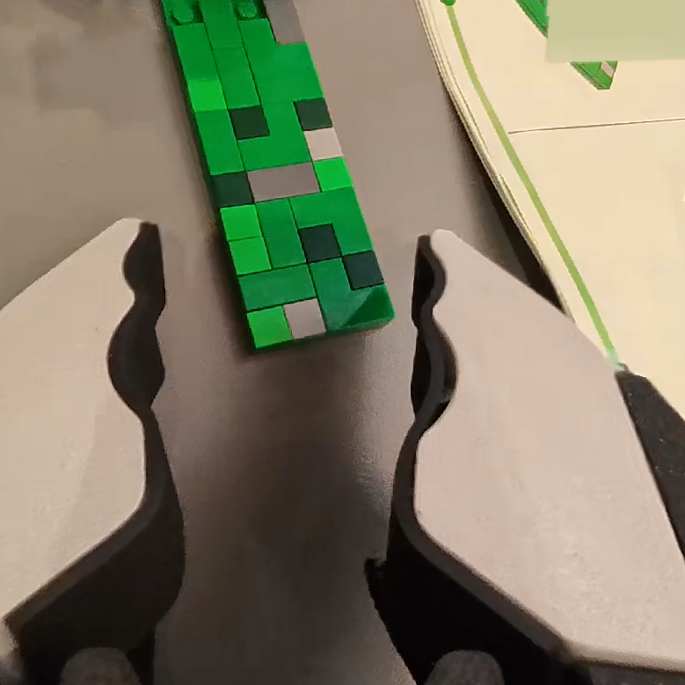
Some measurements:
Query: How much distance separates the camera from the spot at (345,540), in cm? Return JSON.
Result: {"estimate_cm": 14.7}
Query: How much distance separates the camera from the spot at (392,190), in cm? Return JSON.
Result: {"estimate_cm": 17.1}
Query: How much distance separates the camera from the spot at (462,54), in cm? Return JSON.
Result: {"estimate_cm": 18.6}
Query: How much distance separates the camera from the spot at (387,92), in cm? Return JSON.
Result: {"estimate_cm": 17.8}
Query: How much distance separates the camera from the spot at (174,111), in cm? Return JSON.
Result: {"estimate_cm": 16.0}
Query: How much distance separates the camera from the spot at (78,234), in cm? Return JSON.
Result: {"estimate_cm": 14.7}
